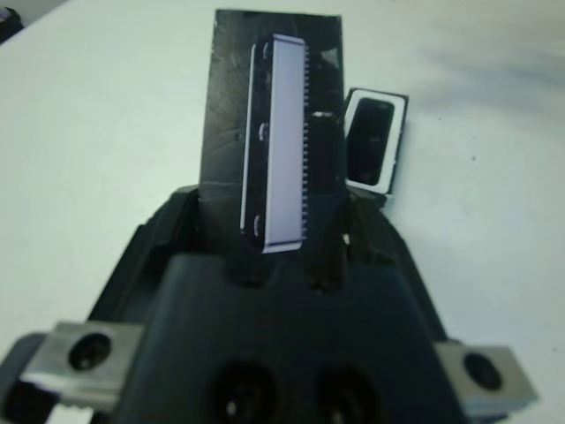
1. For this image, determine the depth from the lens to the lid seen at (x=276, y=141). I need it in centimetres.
It's roughly 10.4 cm from the lens.
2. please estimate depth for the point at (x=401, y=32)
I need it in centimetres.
Somewhere near 32.2 cm.
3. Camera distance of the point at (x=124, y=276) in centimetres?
It's about 6.9 cm away.
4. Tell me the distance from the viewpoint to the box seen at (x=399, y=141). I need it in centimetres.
Depth: 20.8 cm.
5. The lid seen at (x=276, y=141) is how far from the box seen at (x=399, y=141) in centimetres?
Just about 14.8 cm.
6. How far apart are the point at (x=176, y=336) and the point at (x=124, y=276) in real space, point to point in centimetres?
3.3 cm
